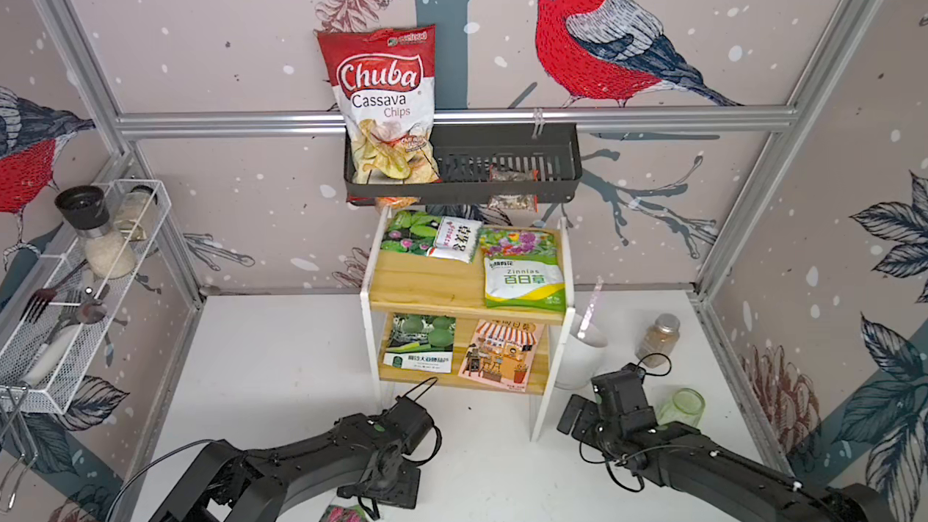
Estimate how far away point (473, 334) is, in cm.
94.1
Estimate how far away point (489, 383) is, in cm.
87.7
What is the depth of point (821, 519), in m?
0.453
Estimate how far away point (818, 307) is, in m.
0.925
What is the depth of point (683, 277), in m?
1.271
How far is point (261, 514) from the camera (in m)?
0.465
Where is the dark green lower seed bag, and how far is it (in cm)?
(425, 343), 93.0 cm
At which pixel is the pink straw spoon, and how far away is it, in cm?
(585, 321), 103.5 cm
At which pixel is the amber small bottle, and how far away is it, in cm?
(659, 338), 103.5 cm
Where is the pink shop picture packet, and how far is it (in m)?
(504, 353), 0.912 m
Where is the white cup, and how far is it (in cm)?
(595, 336), 102.8 cm
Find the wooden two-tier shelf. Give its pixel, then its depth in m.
(459, 305), 0.755 m
